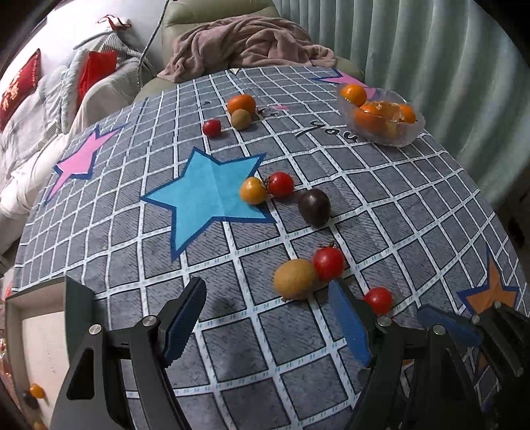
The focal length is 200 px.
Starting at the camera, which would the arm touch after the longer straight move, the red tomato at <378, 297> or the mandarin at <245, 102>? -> The mandarin.
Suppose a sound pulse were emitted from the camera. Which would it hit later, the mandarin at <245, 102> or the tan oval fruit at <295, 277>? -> The mandarin.
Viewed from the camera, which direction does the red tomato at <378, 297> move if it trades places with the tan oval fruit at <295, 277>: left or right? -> Left.
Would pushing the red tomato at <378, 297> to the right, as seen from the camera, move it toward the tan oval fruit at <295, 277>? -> No.
